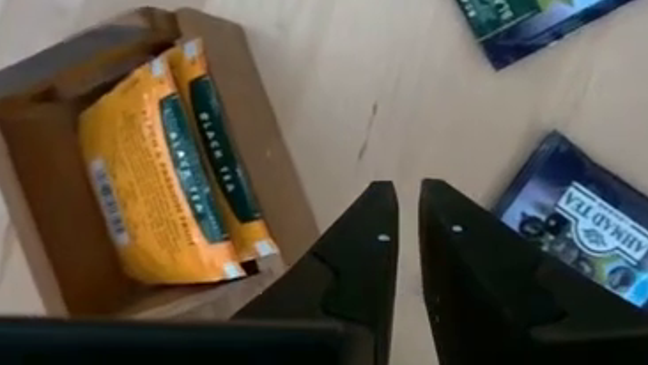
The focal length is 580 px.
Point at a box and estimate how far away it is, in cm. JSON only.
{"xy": [23, 103], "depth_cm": 17.1}
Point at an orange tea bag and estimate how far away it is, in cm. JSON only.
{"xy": [149, 179], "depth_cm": 17.3}
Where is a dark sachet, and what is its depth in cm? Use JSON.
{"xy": [602, 227], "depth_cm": 19.4}
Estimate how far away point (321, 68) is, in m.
0.210
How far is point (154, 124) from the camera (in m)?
0.166
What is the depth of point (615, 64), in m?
0.196
